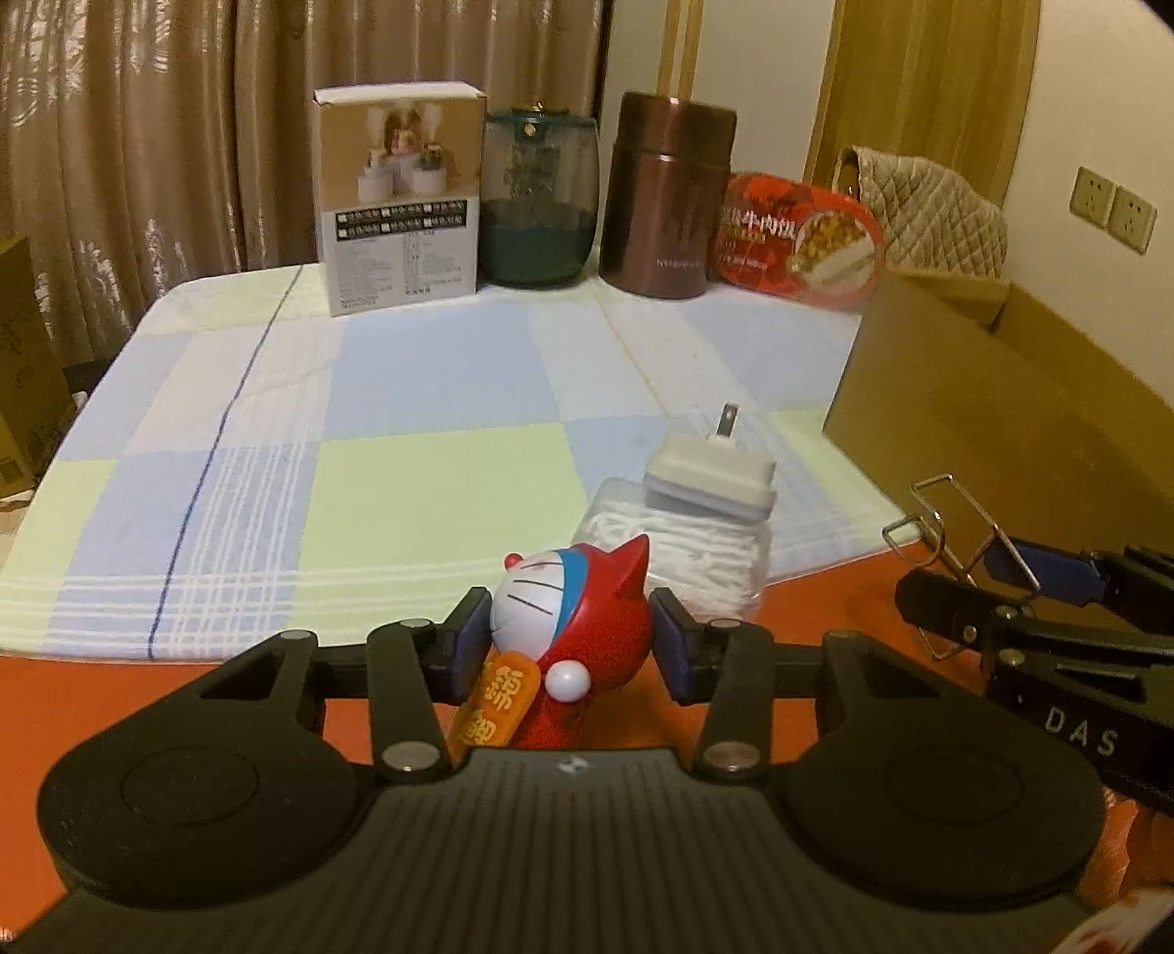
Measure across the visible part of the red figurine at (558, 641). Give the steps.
Actual span ≈ 3.8 cm
Edges: (494, 643), (650, 640)
Span in pixels = sqrt((650 - 494)^2 + (643 - 640)^2) = 156 px
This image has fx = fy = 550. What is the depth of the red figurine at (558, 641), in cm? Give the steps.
Depth = focal length * actual span / span in pixels = 550 * 3.8 / 156 = 13.4 cm
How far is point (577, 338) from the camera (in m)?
0.41
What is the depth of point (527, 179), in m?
0.41
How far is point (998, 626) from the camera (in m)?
0.11
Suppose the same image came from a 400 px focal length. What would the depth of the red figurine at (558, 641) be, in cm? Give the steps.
Depth = focal length * actual span / span in pixels = 400 * 3.8 / 156 = 9.7 cm
